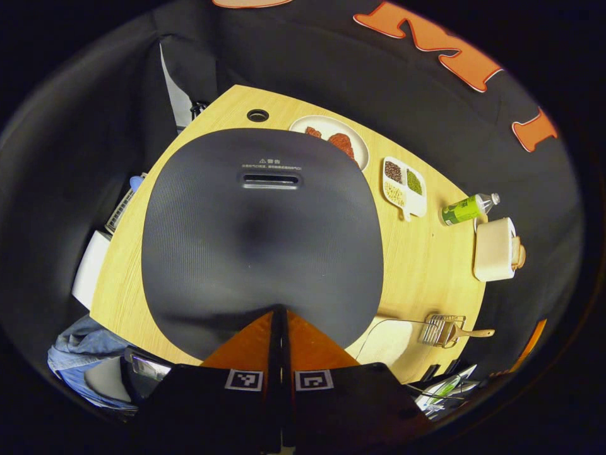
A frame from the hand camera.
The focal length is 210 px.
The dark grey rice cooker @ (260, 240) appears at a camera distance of fifteen centimetres.
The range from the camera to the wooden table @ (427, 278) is forty-three centimetres.
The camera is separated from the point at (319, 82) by forty-five centimetres.
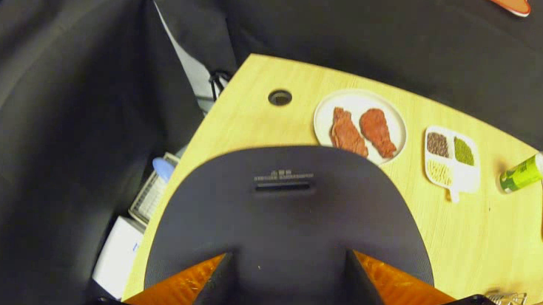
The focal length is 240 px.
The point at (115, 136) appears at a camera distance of seventy-one centimetres.
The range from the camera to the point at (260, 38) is sixty-eight centimetres.
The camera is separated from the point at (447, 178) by forty centimetres.
